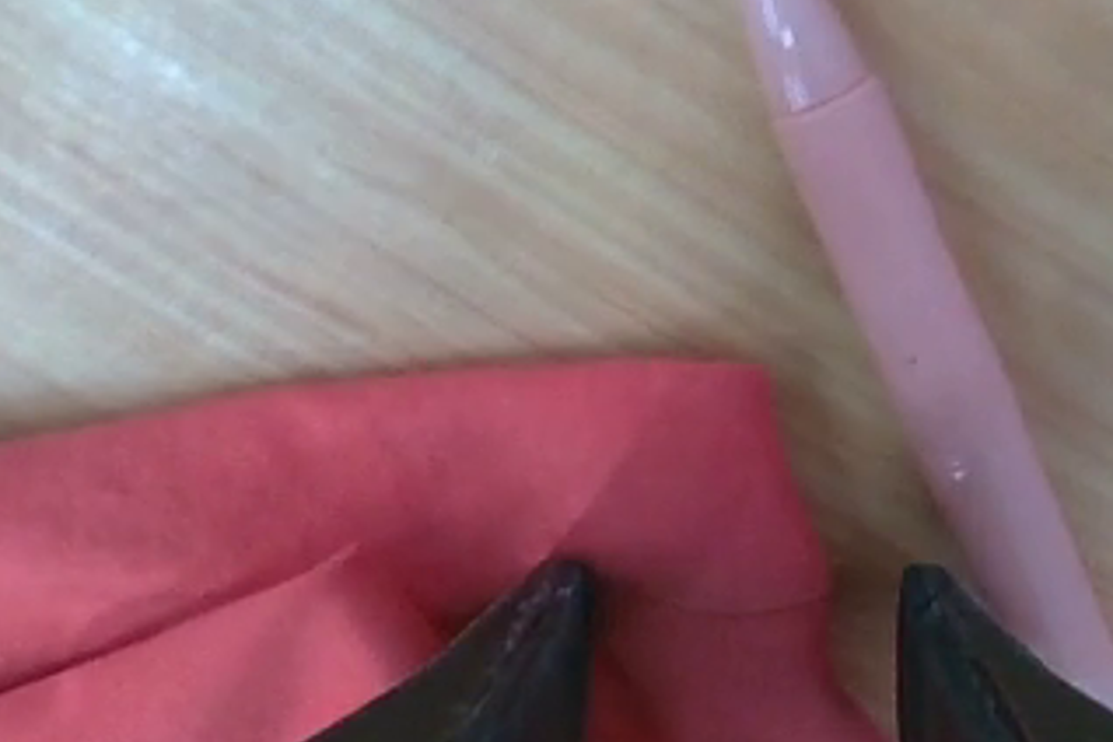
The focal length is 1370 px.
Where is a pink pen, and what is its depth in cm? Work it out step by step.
Pixel: (838, 124)
Edge pixels: (872, 346), (972, 303)
Apparent size = √((972 − 872)² + (346 − 303)²) = 109 px
Physical size ≈ 1.1 cm
Depth = focal length × physical size / apparent size = 1370 × 1.1 / 109 = 13.8 cm
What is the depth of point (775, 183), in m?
0.14
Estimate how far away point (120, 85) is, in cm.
13.3
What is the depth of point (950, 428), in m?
0.14
